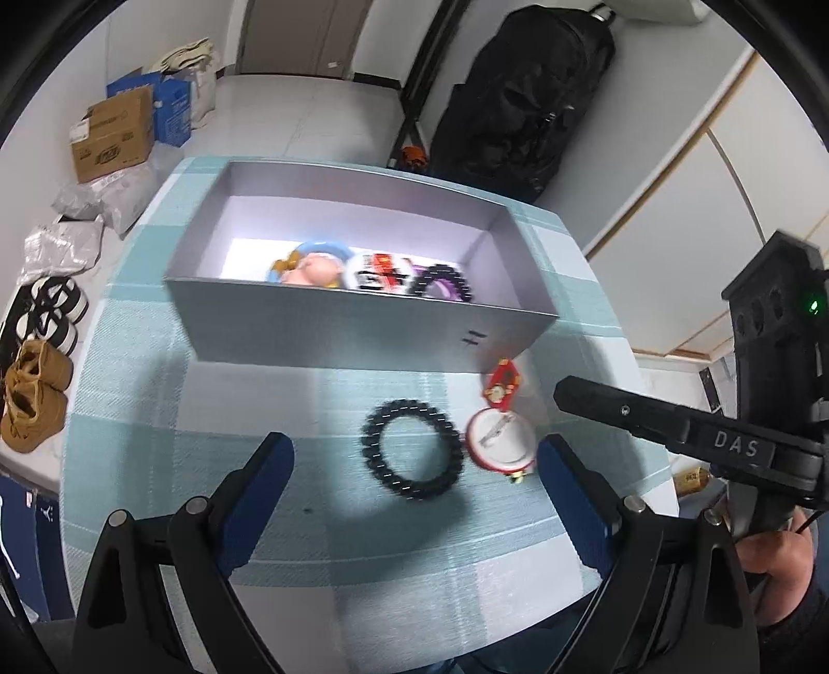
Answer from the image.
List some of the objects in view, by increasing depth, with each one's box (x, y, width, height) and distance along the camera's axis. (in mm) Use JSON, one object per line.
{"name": "black coiled hair tie", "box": [362, 400, 101, 100], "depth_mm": 152}
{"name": "round pin badge", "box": [465, 408, 72, 68], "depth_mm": 171}
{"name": "gray box", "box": [165, 161, 390, 212], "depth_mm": 172}
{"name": "round pin badge", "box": [343, 253, 73, 41], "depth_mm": 180}
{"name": "red charm", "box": [483, 359, 38, 53], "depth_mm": 184}
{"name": "black coiled hair tie", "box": [409, 264, 64, 39], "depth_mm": 185}

